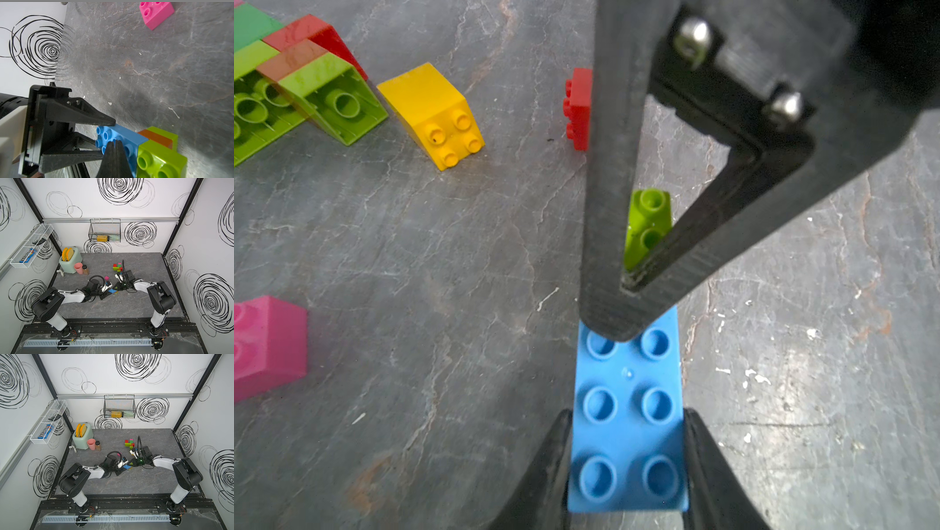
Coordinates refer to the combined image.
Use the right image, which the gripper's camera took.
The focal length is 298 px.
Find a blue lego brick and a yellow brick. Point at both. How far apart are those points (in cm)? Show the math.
Blue lego brick: at (627, 381), depth ≈ 8.7 cm
Yellow brick: at (431, 113), depth ≈ 15.9 cm
Offset across the image ≈ 15.1 cm
Depth offset = 15.9 - 8.7 = 7.2 cm
Total distance = √(offset across the image² + depth offset²) = √(15.1² + 7.2²) = 16.7 cm
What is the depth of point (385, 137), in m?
0.191
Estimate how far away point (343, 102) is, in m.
0.176
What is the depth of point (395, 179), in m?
0.179
